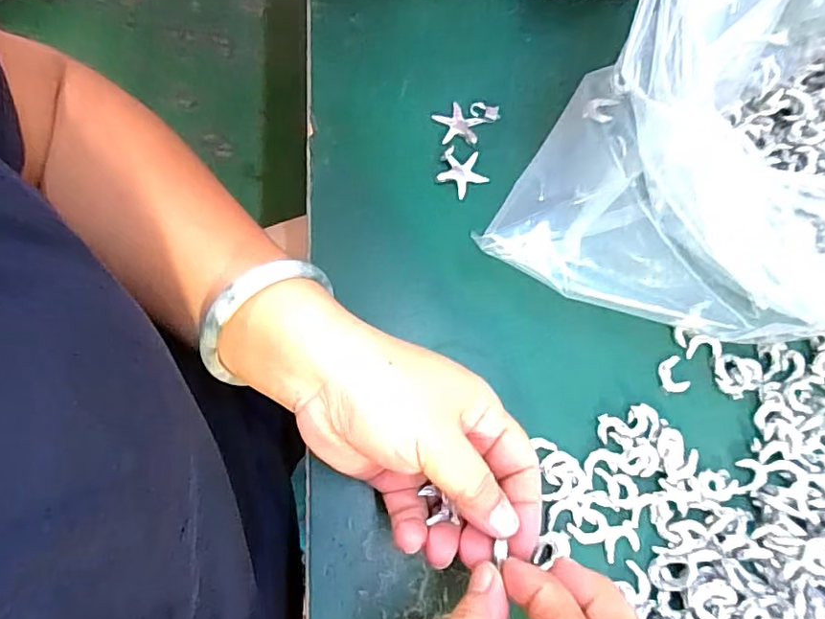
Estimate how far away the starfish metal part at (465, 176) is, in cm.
32.1
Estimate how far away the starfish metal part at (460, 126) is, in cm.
32.8
